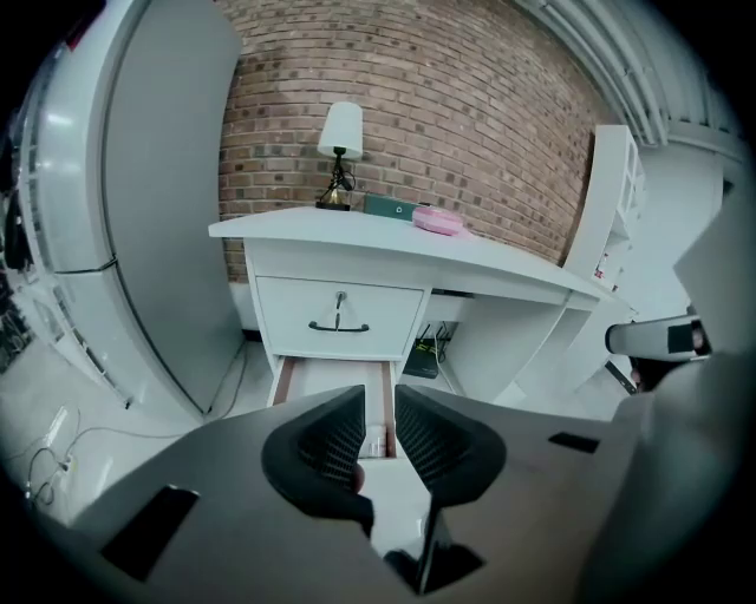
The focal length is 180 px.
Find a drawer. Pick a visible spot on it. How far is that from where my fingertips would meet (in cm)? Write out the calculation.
Where the fingertips would meet: pixel (392, 380), depth ≈ 11.0 cm
Drawer: pixel (300, 309), depth ≈ 33.2 cm
Forward = object depth - fingertip depth = 33.2 - 11.0 = 22.2 cm
Right of the fingertips ≈ -16.5 cm
Down from the fingertips ≈ -3.1 cm
Straight-line distance = √(forward² + right² + down²) = √(22.2² + (-16.5)² + (-3.1)²) = 27.8 cm
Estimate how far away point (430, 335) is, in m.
1.087
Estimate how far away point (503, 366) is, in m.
0.673
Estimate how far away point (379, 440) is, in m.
0.384
